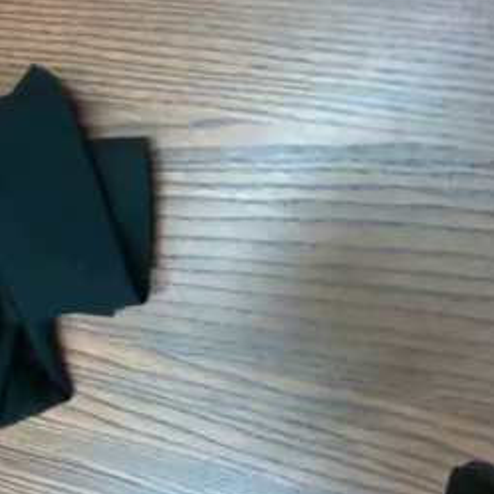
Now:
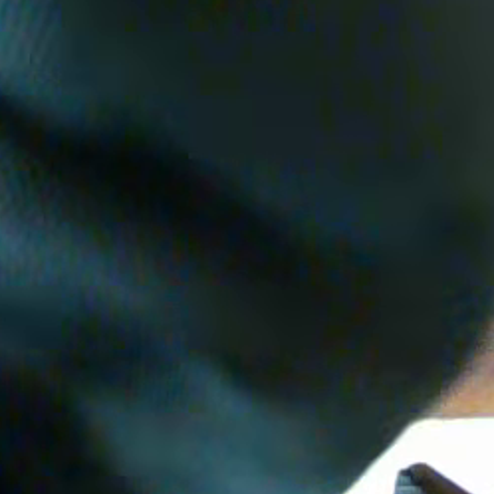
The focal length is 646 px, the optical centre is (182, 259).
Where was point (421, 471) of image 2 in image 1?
on the gripper
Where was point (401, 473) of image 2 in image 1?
on the gripper
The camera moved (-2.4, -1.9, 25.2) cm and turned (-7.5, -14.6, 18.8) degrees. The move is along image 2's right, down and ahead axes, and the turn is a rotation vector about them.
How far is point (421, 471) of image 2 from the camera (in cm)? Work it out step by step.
In image 1: it moves with the camera, so can't triangulate
Estimated depth ≈ 8.7 cm
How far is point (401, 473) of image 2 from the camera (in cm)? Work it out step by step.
In image 1: it moves with the camera, so can't triangulate
Estimated depth ≈ 9.1 cm
